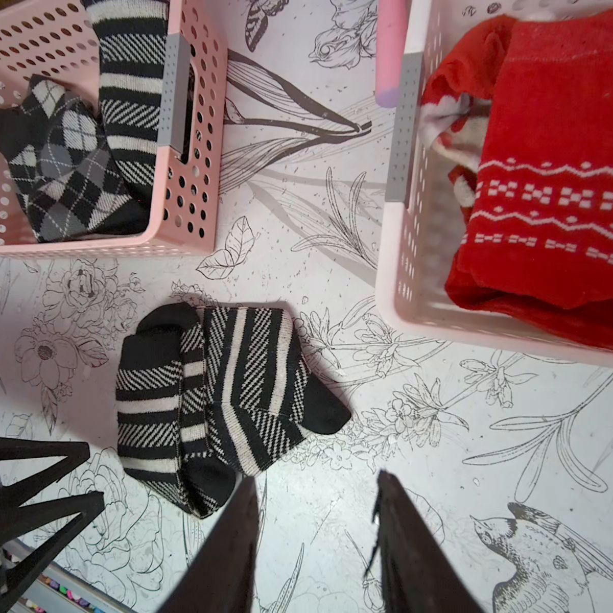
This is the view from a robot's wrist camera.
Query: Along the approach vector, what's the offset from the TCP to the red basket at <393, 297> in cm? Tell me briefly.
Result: 10cm in the pointing direction.
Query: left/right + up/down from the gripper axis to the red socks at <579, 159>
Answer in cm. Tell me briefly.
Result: 12cm right and 7cm up in the gripper's frame.
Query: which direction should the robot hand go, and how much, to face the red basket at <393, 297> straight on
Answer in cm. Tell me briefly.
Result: Move 4cm right and 1cm up.
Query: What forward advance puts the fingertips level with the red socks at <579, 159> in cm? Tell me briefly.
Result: Around 11cm to go.
